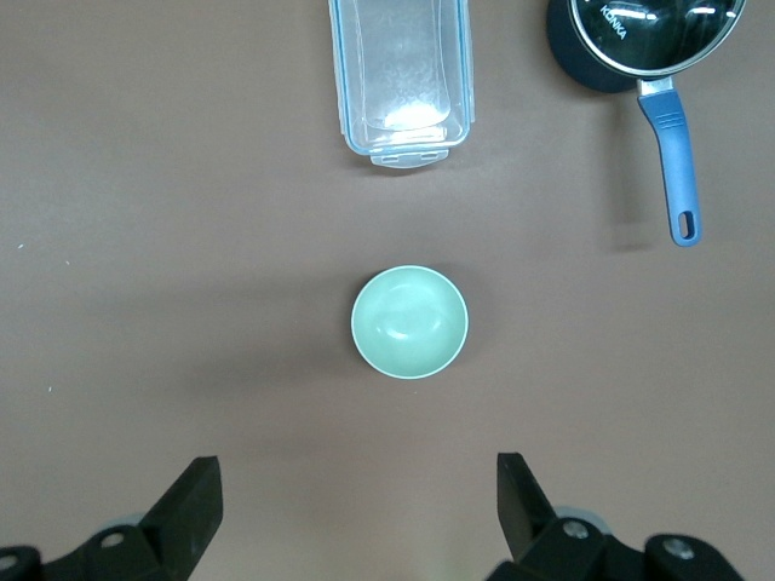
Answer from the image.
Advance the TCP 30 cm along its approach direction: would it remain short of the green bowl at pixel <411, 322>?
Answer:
yes
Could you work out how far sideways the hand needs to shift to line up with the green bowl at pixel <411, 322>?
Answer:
For the green bowl at pixel <411, 322>: 41 mm right.
